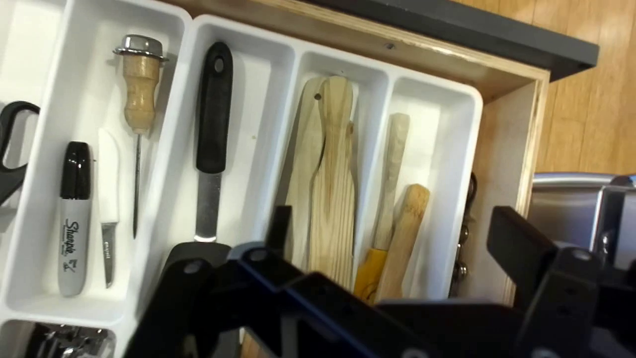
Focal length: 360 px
The black-handled turner at (214, 109) is how far from the similar tan stick at (403, 233)?
A: 10.7 cm
B: 22.7 cm
B
Guess the length of the marker at (74, 219).
A: 14.0 cm
B: 9.1 cm
A
Work out how far the similar tan stick at (403, 233) is from the camera's viewpoint.
A: 54.0 cm
B: 38.1 cm
C: 26.9 cm
B
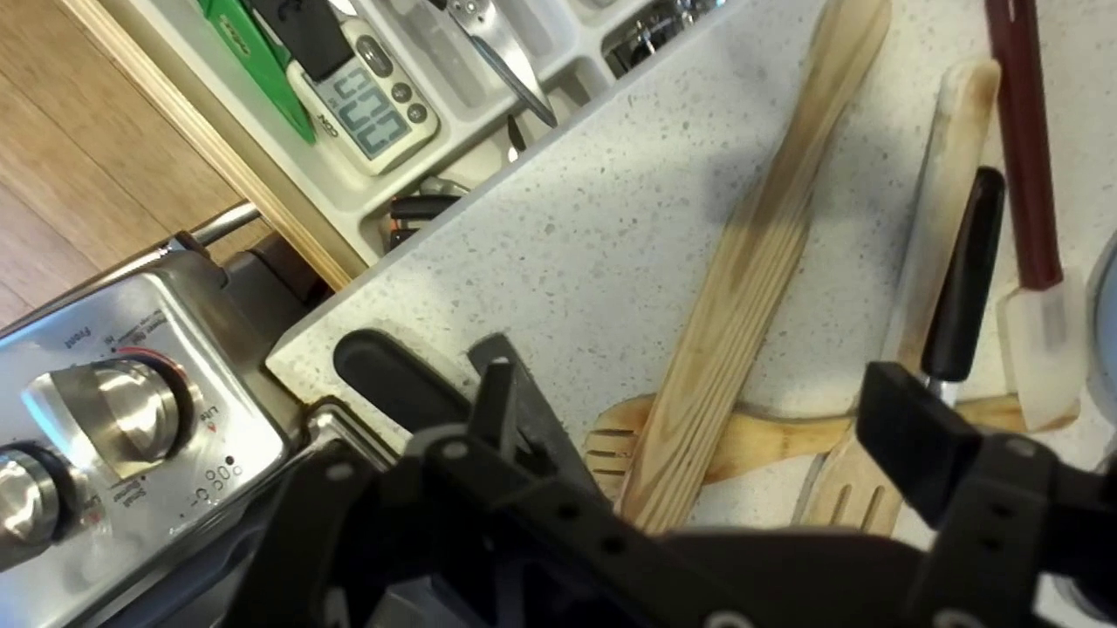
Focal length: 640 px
The wooden spurtle at (742, 287) is how far from the wooden spatula at (772, 440)?
A: 6.8 cm
B: 9.8 cm
B
Guess the length of the black-handled utensil at (965, 280).
A: 2.9 cm
B: 4.5 cm
C: 11.2 cm
D: 7.1 cm
C
Work out how far the black-handled utensil at (965, 280) is from the camera's viewpoint.
A: 33.0 cm
B: 8.3 cm
C: 16.6 cm
D: 4.2 cm
A
